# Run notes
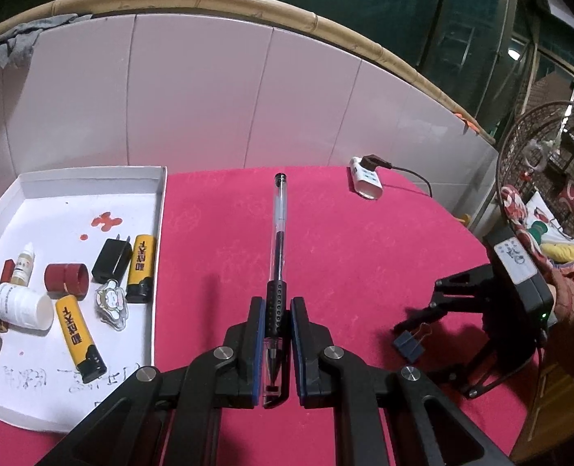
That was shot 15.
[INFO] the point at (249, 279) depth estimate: 248 millimetres.
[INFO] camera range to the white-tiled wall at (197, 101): 308 millimetres.
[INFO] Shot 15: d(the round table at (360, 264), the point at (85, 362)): 311 millimetres.
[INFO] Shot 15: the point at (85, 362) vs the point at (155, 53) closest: The point at (85, 362).
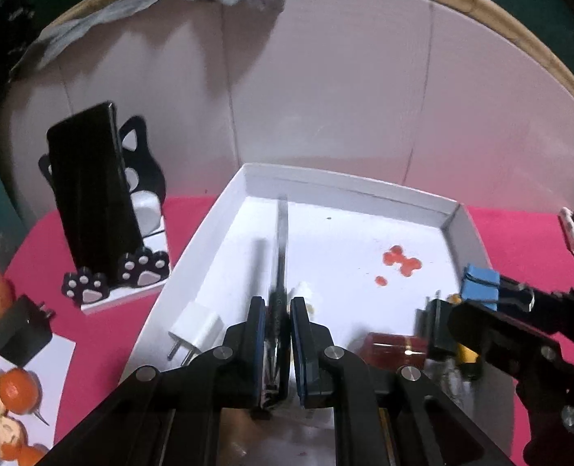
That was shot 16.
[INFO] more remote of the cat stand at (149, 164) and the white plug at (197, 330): The cat stand.
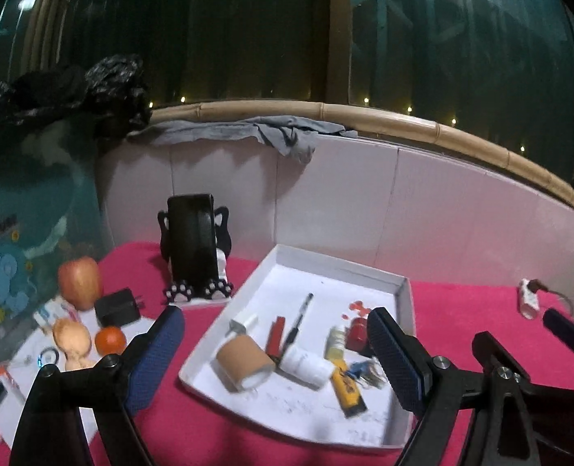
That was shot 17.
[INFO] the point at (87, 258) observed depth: 311 millimetres.
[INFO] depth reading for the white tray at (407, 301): 366 millimetres.
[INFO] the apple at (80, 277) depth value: 281 millimetres.
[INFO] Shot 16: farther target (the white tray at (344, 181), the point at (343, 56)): The white tray at (344, 181).
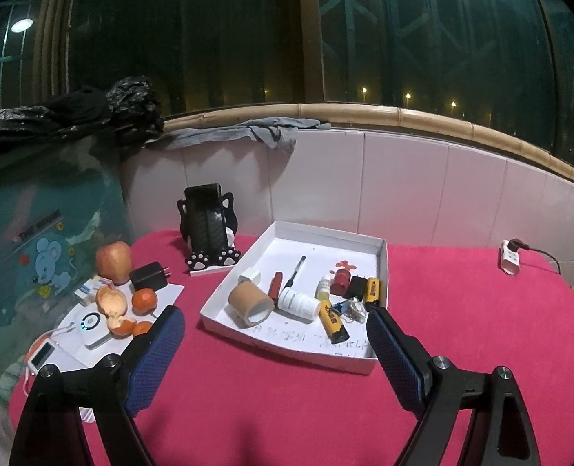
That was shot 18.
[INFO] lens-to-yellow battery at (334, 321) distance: 347 millimetres.
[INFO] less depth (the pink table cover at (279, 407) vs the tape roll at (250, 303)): The pink table cover.
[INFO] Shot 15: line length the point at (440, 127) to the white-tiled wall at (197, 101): 754 millimetres.
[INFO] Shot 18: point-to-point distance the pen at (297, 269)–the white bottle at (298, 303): 120 millimetres.
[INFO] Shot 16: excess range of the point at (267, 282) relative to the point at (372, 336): 58 millimetres.
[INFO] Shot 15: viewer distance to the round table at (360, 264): 309 millimetres.
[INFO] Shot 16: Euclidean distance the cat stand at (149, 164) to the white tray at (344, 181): 198 millimetres.
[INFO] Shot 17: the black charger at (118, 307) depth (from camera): 284 millimetres.
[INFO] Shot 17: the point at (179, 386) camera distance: 238 millimetres.
